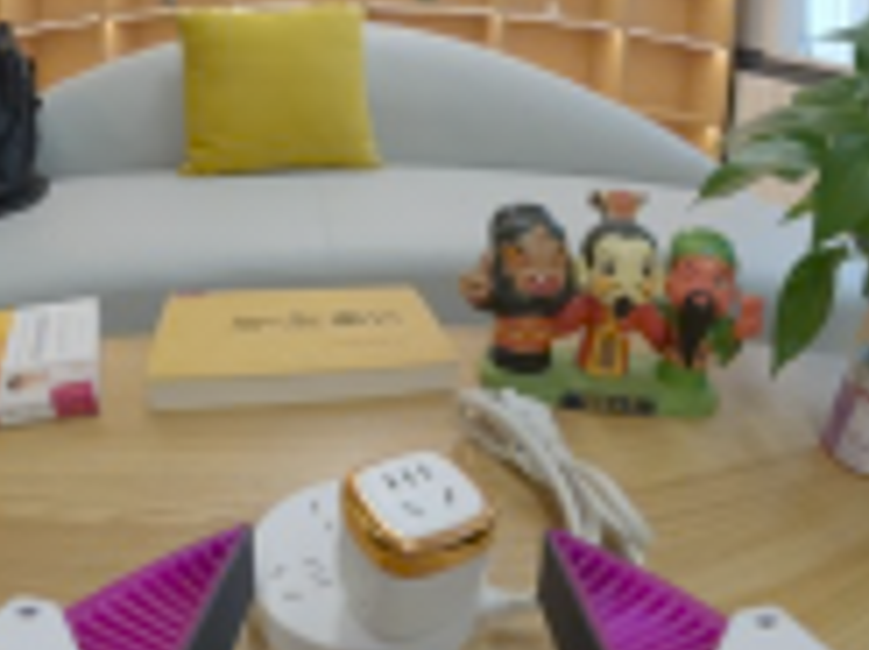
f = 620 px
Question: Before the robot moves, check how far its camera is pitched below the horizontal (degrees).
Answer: 26 degrees

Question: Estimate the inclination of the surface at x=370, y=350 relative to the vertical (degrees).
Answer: 87 degrees

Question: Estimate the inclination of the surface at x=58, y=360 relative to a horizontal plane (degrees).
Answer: 2 degrees

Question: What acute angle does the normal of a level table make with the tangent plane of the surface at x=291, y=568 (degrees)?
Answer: 88 degrees

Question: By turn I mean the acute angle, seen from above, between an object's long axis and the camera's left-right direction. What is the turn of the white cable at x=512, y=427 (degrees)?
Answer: 59 degrees

